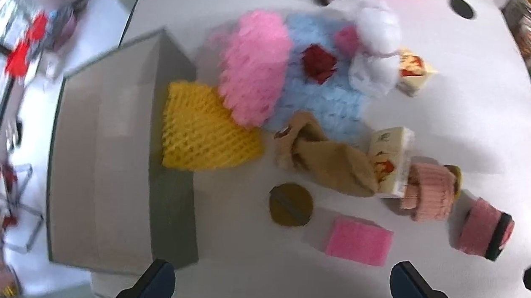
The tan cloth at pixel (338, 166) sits 25.9cm from the camera.
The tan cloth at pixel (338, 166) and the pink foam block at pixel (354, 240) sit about 8.6cm from each other.
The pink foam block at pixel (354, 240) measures 4.3cm across.
